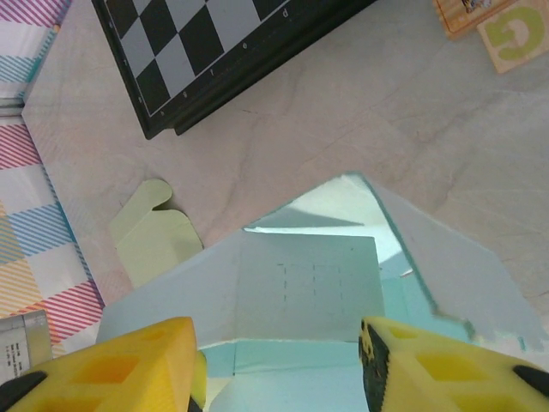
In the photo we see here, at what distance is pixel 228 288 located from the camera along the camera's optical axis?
0.111 metres

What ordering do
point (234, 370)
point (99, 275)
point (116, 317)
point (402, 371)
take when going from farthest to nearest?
point (99, 275)
point (234, 370)
point (116, 317)
point (402, 371)

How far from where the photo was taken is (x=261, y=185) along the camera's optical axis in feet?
1.080

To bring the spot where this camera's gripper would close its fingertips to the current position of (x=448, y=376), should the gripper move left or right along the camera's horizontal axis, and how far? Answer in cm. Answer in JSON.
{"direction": "right", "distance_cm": 3.7}

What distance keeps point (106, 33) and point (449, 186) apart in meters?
0.349

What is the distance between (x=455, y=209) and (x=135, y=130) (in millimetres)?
374

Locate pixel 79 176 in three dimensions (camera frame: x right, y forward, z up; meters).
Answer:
(-0.323, 0.565, 0.052)

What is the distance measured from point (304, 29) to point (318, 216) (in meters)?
0.167

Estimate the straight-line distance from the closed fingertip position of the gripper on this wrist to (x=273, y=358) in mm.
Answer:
150

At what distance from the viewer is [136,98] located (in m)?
0.342

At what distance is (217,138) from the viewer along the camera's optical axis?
34.7 centimetres

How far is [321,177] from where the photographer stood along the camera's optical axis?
286mm

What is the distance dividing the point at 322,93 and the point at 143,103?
0.607ft

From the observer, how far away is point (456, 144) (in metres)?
0.218

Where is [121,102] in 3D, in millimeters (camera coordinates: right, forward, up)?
(-193, 433, 135)

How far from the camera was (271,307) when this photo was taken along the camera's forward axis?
0.348ft

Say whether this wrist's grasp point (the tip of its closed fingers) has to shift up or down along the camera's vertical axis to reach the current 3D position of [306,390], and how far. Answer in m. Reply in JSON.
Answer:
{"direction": "down", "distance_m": 0.084}

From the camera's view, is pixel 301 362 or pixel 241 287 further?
pixel 301 362

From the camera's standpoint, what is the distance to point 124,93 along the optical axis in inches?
16.67

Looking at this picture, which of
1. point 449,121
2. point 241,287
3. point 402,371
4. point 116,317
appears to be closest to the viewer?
point 402,371

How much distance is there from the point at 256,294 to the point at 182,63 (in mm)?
249

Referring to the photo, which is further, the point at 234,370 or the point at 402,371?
the point at 234,370

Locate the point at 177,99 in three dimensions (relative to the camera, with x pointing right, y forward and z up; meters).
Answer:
(-0.085, 0.307, 0.098)

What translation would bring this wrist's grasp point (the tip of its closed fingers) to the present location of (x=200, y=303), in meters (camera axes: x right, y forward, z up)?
(-0.027, 0.028, 0.001)

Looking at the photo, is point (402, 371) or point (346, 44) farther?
point (346, 44)

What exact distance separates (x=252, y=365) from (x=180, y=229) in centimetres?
22.0

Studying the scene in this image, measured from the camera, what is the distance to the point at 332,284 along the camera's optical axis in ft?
0.369
